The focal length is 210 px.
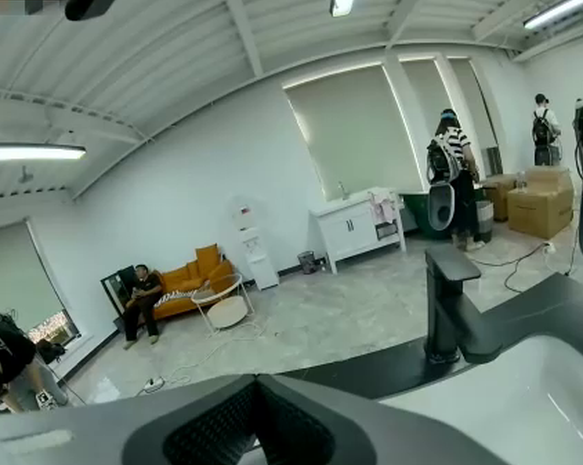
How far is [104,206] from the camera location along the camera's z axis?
2.722 m

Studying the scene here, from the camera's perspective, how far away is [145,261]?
2.895 m

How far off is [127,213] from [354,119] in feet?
11.939

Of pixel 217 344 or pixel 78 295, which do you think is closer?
pixel 217 344

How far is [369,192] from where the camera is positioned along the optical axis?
237.9 centimetres

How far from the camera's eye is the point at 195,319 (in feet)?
7.785

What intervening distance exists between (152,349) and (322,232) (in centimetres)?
248.5

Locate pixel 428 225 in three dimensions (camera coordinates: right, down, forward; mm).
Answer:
(1691, -133, 2425)

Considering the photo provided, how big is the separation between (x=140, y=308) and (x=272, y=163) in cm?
269.6

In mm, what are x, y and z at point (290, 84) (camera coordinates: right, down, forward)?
(47, -1997, 2619)

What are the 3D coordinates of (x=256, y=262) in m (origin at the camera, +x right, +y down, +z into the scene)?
(-0.455, 0.391, 2.657)

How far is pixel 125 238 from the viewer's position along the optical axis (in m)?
2.814

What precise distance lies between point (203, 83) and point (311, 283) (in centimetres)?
286.2

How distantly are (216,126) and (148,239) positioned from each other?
200.1 cm

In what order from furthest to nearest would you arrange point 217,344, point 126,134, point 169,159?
point 169,159 > point 126,134 > point 217,344

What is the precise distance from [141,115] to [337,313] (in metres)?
3.295

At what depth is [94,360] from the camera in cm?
181.0

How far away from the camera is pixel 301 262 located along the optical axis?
2.778 metres

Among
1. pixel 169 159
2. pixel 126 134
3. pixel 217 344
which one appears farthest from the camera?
pixel 169 159

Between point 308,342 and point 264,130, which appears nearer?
point 308,342

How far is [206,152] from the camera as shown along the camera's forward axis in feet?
8.832

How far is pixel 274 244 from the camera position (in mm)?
2921
